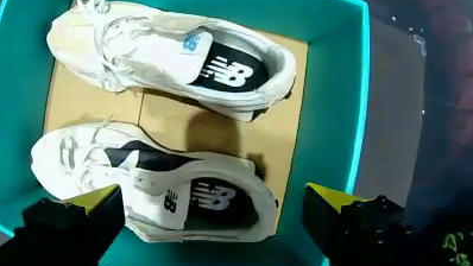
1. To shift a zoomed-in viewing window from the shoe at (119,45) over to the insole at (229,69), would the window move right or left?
right
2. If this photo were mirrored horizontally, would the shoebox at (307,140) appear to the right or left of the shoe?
left
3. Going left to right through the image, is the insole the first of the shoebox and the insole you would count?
yes
